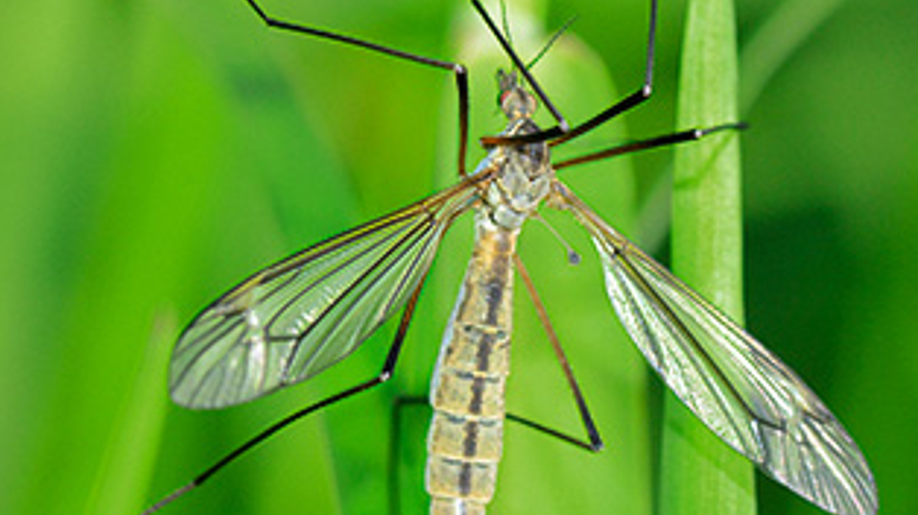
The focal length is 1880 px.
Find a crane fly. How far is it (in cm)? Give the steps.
Location: (480, 317)
Edges: (244, 282), (858, 449)
Size in pixels = √((858 - 244)² + (449 - 282)²) = 636 px
Physical size ≈ 3.2 cm
Distance = focal length · physical size / size in pixels = 1880 · 3.2 / 636 = 9.5 cm
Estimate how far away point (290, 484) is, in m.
0.125
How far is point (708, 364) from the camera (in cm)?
9.4
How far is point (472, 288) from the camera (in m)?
0.099
